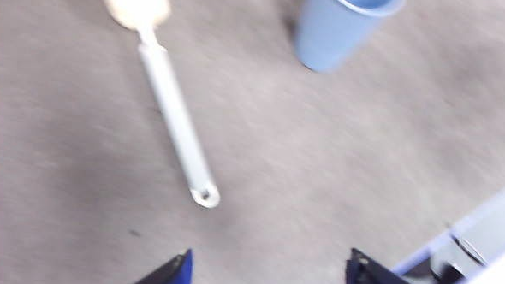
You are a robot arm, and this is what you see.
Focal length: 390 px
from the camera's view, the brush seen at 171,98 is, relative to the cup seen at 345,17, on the left.
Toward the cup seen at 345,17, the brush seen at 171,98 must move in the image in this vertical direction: up.
